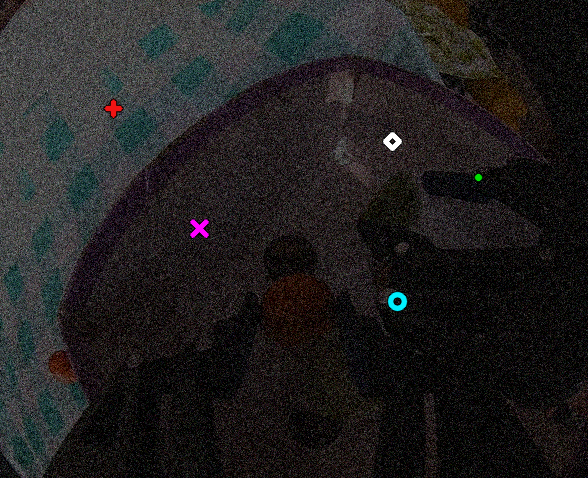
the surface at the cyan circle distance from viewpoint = 7.3 cm.
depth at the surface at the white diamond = 18.5 cm.
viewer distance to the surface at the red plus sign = 24.5 cm.
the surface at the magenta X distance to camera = 13.9 cm.
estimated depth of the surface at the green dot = 10.7 cm.
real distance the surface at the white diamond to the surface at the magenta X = 16.8 cm.
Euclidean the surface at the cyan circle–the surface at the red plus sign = 41.0 cm.
